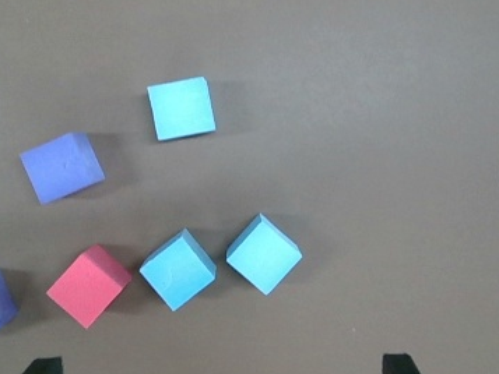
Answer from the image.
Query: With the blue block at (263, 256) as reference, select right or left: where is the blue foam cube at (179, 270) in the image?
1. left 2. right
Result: 1
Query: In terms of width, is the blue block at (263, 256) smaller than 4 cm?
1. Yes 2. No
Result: 2
